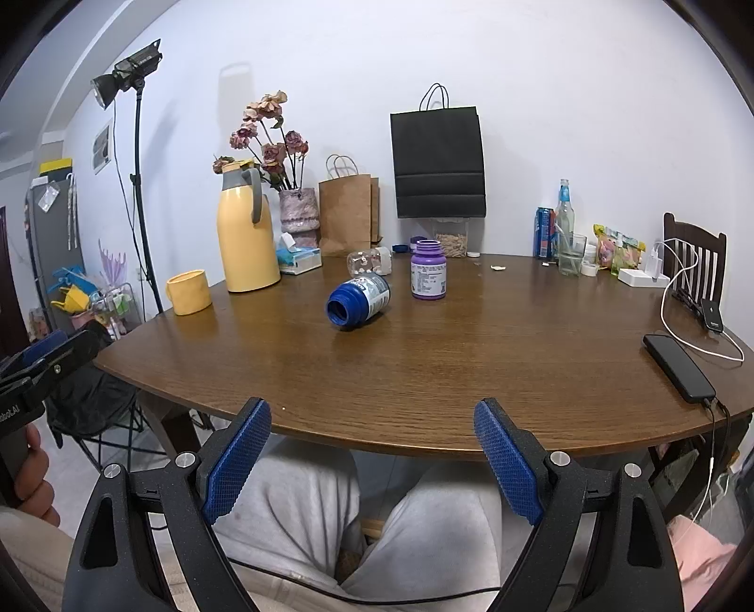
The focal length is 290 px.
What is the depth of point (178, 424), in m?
0.486
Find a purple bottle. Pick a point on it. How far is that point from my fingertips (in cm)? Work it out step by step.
Where the fingertips would meet: pixel (375, 399), depth ≈ 12.9 cm
Purple bottle: pixel (429, 276), depth ≈ 48.3 cm
Ahead = object depth - fingertip depth = 48.3 - 12.9 = 35.4 cm
Right of the fingertips ≈ 9.4 cm
Down from the fingertips ≈ -11.0 cm
Total distance = √(ahead² + right² + down²) = √(35.4² + 9.4² + (-11.0)²) = 38.2 cm
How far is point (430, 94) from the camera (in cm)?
69.3
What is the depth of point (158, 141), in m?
0.974
